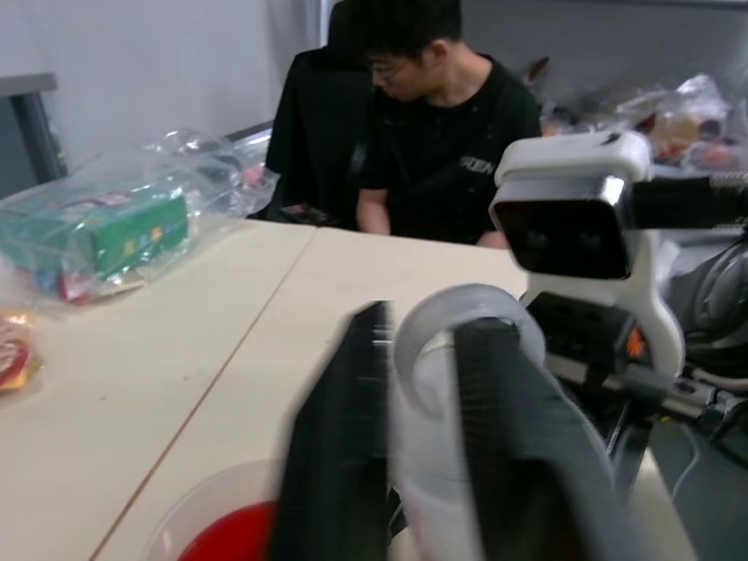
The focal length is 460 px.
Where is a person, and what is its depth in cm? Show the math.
Location: (438, 129)
Edge pixels: (366, 124), (540, 124)
Size in the image = 540 - 366 = 174 px
Physical size ≈ 34.8 cm
Depth = focal length × physical size / size in the image = 460 × 34.8 / 174 = 92.0 cm
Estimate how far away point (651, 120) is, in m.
1.469
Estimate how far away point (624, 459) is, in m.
0.137
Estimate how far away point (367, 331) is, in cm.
8.5
